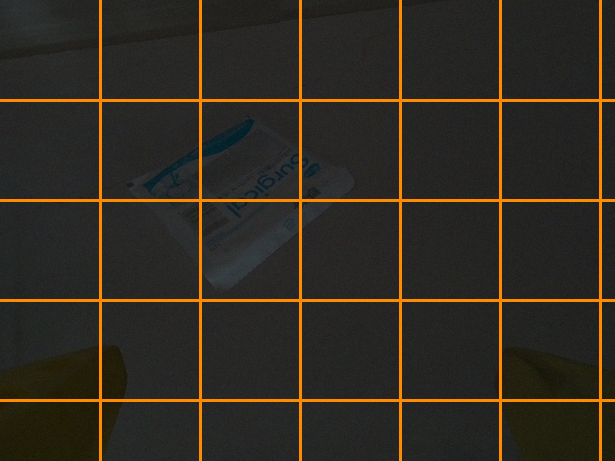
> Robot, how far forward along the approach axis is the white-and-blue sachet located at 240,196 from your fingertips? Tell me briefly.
14 cm forward.
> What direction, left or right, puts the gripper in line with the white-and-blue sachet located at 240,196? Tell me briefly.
Left, no doubt.
